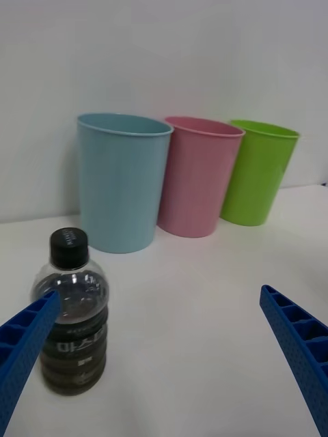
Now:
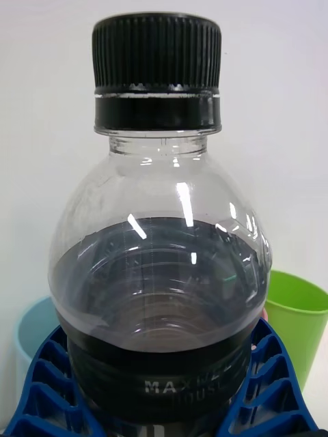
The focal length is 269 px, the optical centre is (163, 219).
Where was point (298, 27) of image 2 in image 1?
out of view
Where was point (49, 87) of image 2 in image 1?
out of view
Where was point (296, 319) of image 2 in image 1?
[269, 141]
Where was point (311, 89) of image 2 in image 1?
out of view
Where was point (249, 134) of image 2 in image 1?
out of view
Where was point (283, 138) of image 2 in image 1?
out of view
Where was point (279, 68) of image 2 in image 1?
out of view
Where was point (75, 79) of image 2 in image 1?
out of view
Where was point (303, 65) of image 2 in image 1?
out of view
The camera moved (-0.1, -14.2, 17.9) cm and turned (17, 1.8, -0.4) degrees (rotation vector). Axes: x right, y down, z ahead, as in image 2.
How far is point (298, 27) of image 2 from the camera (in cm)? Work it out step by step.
Same point in image 1: out of view, so can't triangulate
Depth ~ 47.2 cm
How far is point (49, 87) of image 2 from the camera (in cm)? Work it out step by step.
Same point in image 1: out of view, so can't triangulate
Depth ~ 30.3 cm
